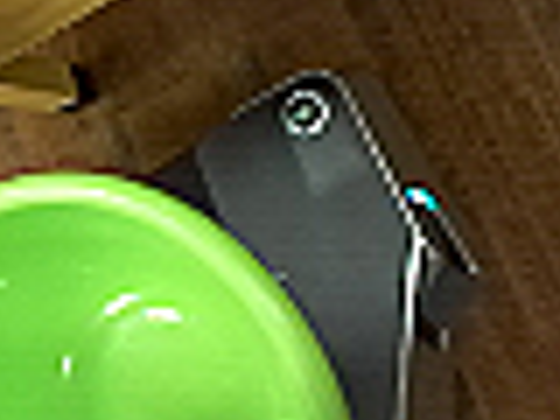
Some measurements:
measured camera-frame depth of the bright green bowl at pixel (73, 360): 0.172 m
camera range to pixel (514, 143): 0.943 m
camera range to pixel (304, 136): 0.780 m
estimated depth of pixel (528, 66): 0.928 m
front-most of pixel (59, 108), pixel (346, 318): pixel (346, 318)
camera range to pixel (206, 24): 1.138 m
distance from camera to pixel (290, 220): 0.788 m
